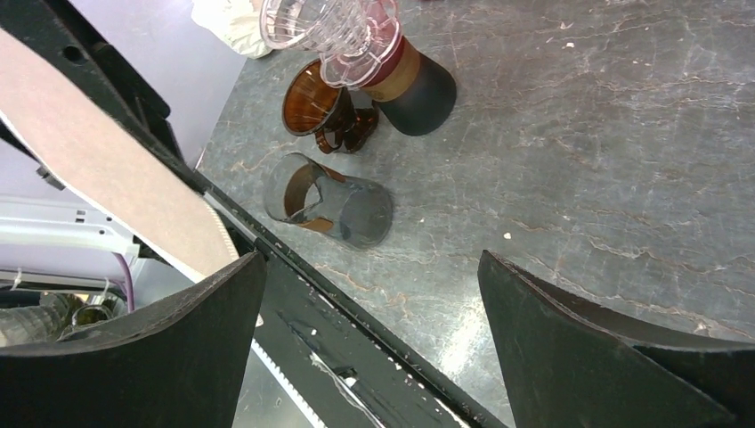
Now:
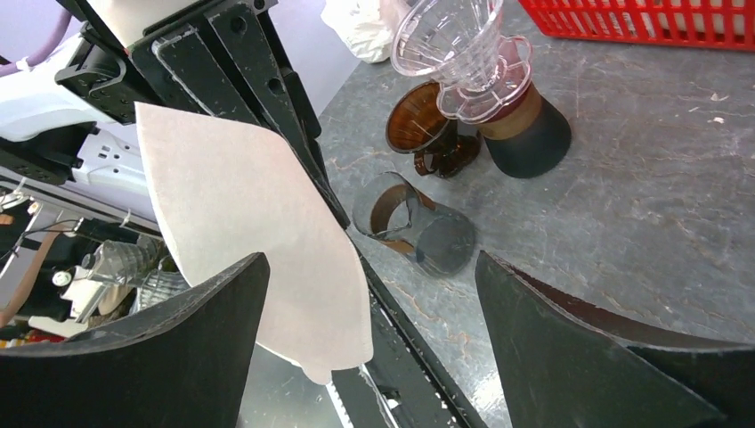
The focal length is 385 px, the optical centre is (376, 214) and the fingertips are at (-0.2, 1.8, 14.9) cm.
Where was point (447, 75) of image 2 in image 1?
[318, 40]
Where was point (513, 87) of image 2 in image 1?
[387, 44]
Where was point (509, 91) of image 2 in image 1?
[384, 48]
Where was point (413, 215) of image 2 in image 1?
[323, 190]
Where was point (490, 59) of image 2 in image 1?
[357, 19]
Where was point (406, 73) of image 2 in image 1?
[279, 46]
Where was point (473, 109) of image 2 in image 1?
[355, 73]
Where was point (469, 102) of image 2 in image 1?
[351, 67]
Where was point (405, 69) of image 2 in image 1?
[278, 43]
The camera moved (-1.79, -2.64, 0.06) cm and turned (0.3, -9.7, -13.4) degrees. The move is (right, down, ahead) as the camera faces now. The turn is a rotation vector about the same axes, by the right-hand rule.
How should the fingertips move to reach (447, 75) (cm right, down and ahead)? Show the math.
In image 1: (318, 40)
Lens distortion: small
Without the rotation = (318, 40) rotated by (-0.3, 9.7, 13.4) degrees = (424, 42)
Parallax in y = 42 - 75 = -33 px
Pixels from centre = 42 - 214 = -172 px
Depth = (focal length * move down - pixels from centre * move ahead) / parallax = (385 * (-2.64) - (-172) * 0.06) / (-33) = (-1016.4 - (-10.32)) / (-33) = -1006.08 / (-33) = 30.5 cm
Right of the camera = (x - centre x) * depth / focal length = (447 - 376) * 30.5 / 385 = 5.6 cm
Down from the camera = (y - centre y) * depth / focal length = (75 - 214) * 30.5 / 385 = -11.0 cm
Offset = (right, down, depth) - fingertips = (5.6, -11.0, 30.5) - (-0.2, 1.8, 14.9) = (5.8, -12.8, 15.6) cm
Would closing now pinch that exact spot? no
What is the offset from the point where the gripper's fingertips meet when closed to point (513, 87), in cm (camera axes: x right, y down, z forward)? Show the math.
In image 1: (387, 44)
Lens distortion: small
Without the rotation = (387, 44) rotated by (-0.3, 9.7, 13.4) degrees = (493, 57)
Parallax in y = 57 - 87 = -30 px
Pixels from centre = 57 - 214 = -157 px
Depth = (focal length * move down - pixels from centre * move ahead) / parallax = (385 * (-2.64) - (-157) * 0.06) / (-30) = (-1016.4 - (-9.42)) / (-30) = -1006.98 / (-30) = 33.6 cm
Right of the camera = (x - centre x) * depth / focal length = (513 - 376) * 33.6 / 385 = 12.0 cm
Down from the camera = (y - centre y) * depth / focal length = (87 - 214) * 33.6 / 385 = -11.1 cm
Offset = (right, down, depth) - fingertips = (12.0, -11.1, 33.6) - (-0.2, 1.8, 14.9) = (12.2, -12.9, 18.7) cm
Would closing now pinch that exact spot? no
